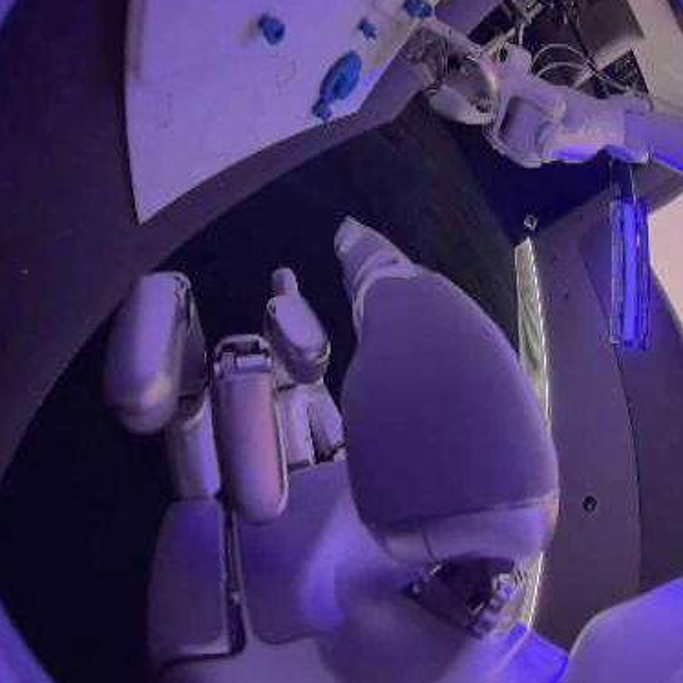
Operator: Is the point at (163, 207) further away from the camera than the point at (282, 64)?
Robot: yes
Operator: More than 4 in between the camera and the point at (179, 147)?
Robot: yes
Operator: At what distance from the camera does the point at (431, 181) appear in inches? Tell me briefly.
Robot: The camera is 58 in from the point at (431, 181).
